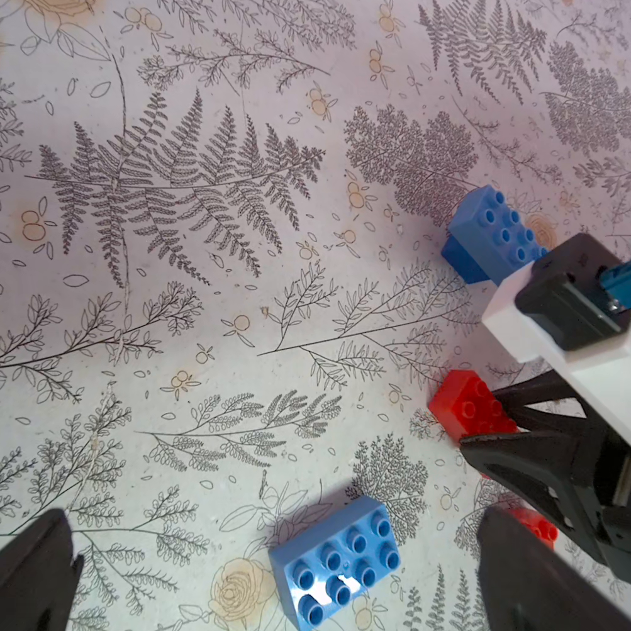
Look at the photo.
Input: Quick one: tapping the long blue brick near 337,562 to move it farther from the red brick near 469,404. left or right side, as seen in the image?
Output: Right.
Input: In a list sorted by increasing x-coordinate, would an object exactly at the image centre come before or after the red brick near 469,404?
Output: Before.
